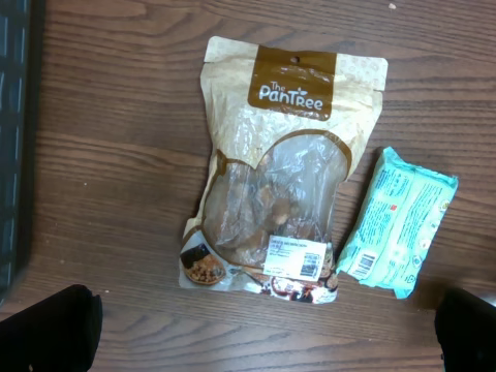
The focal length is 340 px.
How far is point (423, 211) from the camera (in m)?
0.297
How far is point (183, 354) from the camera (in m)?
0.336
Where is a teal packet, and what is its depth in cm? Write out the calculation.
Pixel: (411, 191)
Opposite edges: (369, 285), (420, 166)
Size in pixels = √((420 − 369)² + (285 − 166)²) = 129 px
Actual size ≈ 11.7 cm
Depth = focal length × actual size / size in pixels = 340 × 11.7 / 129 = 30.8 cm
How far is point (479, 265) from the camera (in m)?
0.333
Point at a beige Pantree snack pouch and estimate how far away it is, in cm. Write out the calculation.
Pixel: (293, 101)
Opposite edges: (265, 293), (296, 52)
Size in pixels = √((296 − 265)² + (293 − 52)²) = 243 px
Actual size ≈ 21.6 cm
Depth = focal length × actual size / size in pixels = 340 × 21.6 / 243 = 30.2 cm
